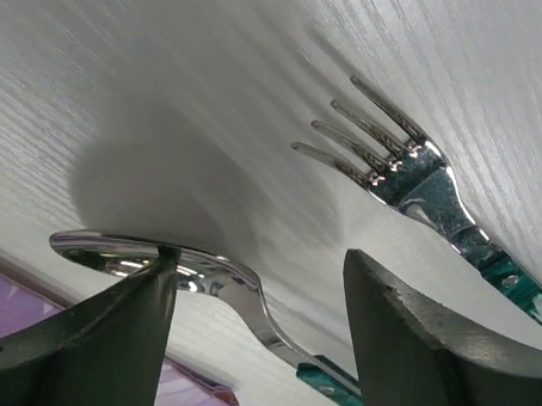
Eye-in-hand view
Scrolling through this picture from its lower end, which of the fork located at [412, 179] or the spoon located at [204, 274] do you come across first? the spoon
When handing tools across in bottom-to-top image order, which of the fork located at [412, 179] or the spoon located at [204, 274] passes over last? the fork
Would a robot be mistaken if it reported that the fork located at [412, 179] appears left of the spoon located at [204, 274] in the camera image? yes
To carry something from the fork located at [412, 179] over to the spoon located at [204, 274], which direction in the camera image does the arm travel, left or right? left
